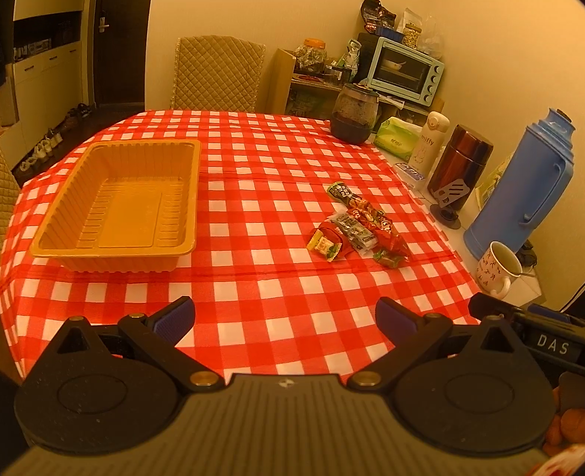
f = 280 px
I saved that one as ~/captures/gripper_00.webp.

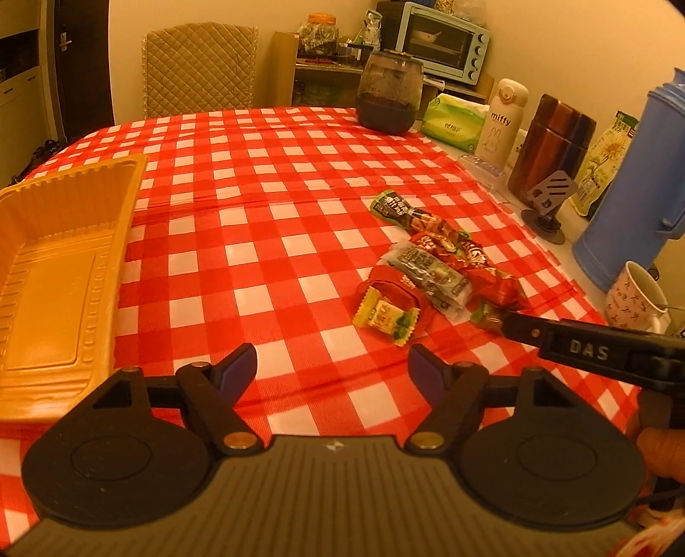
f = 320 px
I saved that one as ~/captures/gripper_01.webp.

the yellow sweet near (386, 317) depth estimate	237mm
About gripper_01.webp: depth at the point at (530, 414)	61mm
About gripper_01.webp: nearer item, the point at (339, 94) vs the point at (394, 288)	the point at (394, 288)
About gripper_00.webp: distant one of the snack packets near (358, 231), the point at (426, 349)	the snack packets near (358, 231)
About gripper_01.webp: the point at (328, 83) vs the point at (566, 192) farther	the point at (328, 83)
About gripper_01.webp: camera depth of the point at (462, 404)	73mm
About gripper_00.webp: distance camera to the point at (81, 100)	2179mm
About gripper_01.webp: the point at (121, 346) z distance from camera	196mm
